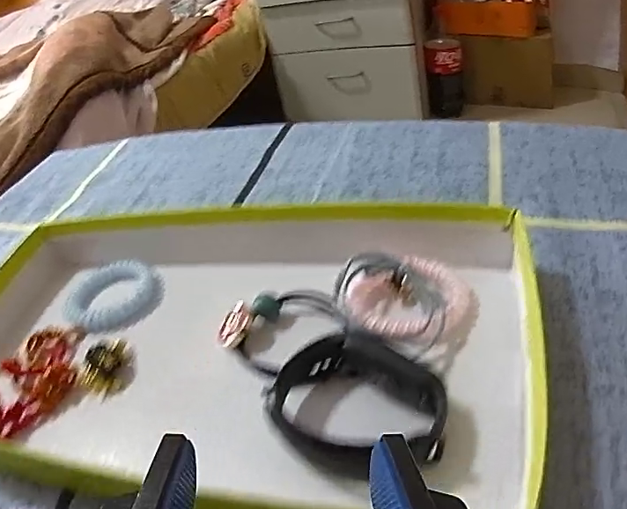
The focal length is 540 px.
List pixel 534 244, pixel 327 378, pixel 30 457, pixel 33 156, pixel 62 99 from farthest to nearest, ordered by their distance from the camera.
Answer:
pixel 62 99
pixel 33 156
pixel 534 244
pixel 327 378
pixel 30 457

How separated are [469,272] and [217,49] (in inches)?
42.97

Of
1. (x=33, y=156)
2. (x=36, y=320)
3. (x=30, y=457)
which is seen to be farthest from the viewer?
(x=33, y=156)

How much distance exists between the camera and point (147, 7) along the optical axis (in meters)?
1.34

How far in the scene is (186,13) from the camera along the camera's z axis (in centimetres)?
134.6

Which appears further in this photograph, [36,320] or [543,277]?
[36,320]

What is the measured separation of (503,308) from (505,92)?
143.2 centimetres

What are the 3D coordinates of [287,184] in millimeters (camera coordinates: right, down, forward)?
(-16, -45, 343)

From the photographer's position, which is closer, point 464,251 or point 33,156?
point 464,251

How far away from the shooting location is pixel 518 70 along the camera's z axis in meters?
1.43

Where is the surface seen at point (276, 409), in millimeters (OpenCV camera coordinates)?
(-13, 54, 183)

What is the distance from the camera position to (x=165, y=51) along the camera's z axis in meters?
1.09

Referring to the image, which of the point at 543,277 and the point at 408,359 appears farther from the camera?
the point at 543,277

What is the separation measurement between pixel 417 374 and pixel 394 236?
0.09 meters

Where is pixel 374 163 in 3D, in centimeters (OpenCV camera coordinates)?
(3.9, -5.9, 34.3)

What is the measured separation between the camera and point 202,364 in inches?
9.18

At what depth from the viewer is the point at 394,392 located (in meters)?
0.20

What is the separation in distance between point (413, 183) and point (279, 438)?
180 mm

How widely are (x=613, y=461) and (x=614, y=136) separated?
0.25m

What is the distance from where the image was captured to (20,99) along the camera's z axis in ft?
3.06

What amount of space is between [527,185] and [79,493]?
0.28m

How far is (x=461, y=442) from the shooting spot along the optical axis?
18.2 centimetres

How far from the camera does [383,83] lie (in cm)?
135.0
